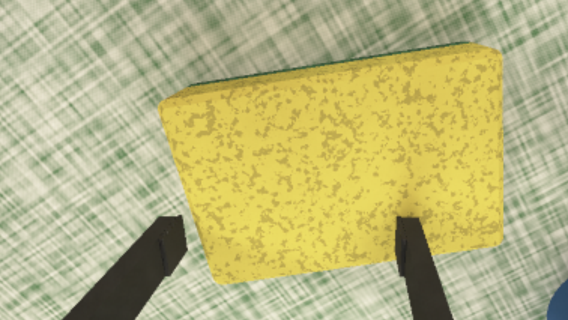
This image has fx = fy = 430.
how far from the sponge at column 341, row 160 are the gripper tips right now
In cm, please. Leave out the unit. 2.8
The point at column 142, row 51 - right of the hand or not? Write 1 for yes and 0 for no. 0
Need the vertical delta between the gripper's pointing axis and the point at column 142, row 51 in tool coordinates. In cm, please. Leave out the unit. Count down as positive. -5.1
Along the approach direction, how far must the gripper still advance to reach the point at column 142, row 51, in cm? Leave out the unit. 2.6
